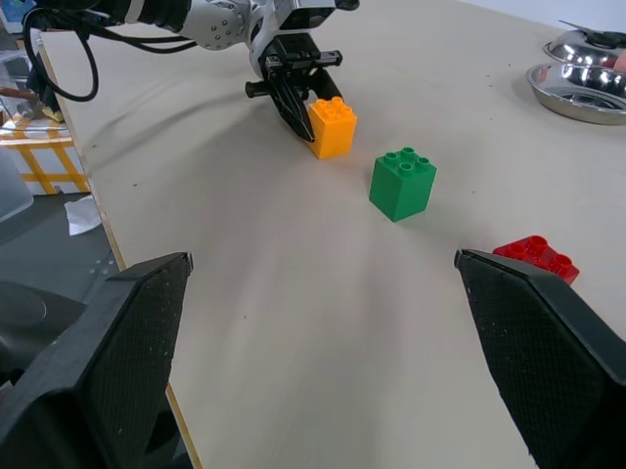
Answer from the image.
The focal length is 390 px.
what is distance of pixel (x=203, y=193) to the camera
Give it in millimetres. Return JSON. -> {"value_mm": 299}
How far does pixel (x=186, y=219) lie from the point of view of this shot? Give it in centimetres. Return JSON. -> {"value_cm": 27.7}
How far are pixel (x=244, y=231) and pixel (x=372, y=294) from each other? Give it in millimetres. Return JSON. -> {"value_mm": 99}
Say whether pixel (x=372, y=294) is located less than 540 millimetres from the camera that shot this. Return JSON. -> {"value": true}
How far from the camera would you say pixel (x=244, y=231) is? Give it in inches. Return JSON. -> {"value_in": 10.6}
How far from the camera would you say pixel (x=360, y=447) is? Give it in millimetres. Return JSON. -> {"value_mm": 166}
